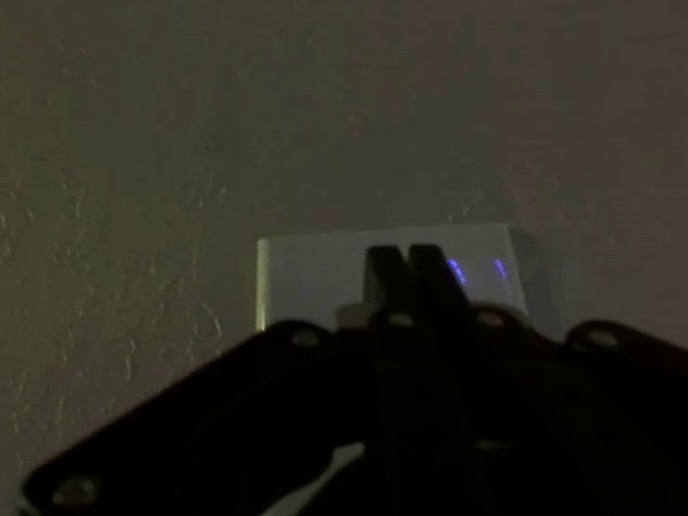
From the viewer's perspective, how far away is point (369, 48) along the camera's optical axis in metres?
0.263

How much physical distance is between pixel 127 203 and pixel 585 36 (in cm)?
18.0

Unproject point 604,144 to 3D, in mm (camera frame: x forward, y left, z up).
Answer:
(237, -87, 39)

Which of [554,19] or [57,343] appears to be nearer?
[57,343]

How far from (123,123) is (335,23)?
9.3 cm

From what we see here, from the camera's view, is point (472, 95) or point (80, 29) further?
point (80, 29)

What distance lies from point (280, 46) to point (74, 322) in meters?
0.133

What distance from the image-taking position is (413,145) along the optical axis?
0.240 meters

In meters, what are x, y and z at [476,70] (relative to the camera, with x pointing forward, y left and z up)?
(0.256, -0.049, 0.070)

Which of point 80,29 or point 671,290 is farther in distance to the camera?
point 80,29

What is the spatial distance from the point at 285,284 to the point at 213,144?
6.4 centimetres

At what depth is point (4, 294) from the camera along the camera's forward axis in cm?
21.7

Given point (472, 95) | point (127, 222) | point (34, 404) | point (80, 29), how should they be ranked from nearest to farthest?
point (34, 404) → point (127, 222) → point (472, 95) → point (80, 29)

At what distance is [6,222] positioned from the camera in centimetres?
23.1

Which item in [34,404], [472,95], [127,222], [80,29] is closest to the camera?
[34,404]

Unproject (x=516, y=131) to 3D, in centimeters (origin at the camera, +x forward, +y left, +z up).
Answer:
(24.1, -5.9, 4.4)

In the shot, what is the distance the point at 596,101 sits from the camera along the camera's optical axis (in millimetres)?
246

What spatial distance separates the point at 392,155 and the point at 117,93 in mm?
111

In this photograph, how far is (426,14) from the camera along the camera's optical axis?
27.1 cm

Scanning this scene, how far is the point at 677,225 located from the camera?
0.726 feet

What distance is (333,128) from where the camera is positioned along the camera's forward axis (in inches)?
9.67

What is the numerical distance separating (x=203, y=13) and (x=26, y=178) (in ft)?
0.331

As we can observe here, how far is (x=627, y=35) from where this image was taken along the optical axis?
260 mm
